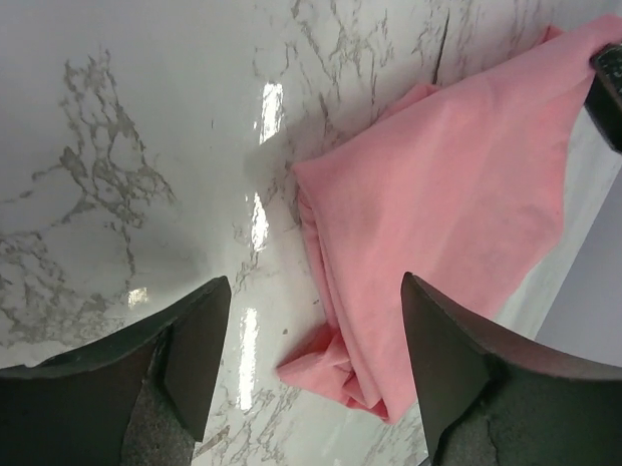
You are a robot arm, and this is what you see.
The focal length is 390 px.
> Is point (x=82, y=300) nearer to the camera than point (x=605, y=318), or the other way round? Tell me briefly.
point (x=82, y=300)
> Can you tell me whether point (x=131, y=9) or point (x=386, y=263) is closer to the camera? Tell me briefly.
Point (x=131, y=9) is nearer.
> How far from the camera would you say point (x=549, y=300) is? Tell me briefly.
About 61.8 cm.
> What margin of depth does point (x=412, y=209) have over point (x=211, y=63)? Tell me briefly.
Looks like 5.9 cm.
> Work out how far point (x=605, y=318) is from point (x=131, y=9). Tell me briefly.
I get 80.0 cm.
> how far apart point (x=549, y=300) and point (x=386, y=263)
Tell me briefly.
Around 56.3 cm, point to point.
